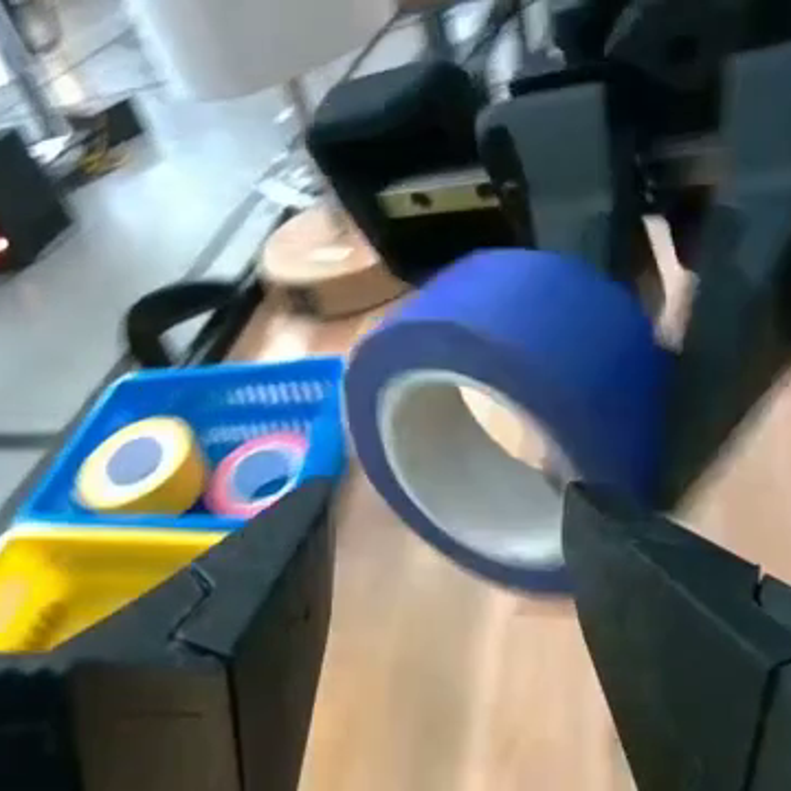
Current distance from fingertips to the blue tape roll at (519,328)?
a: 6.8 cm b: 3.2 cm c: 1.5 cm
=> b
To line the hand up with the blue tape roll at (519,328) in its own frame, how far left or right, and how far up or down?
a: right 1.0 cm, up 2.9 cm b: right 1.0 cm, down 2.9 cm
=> a
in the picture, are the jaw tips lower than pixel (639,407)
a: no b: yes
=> b
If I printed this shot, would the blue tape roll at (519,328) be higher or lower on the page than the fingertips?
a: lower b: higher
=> b
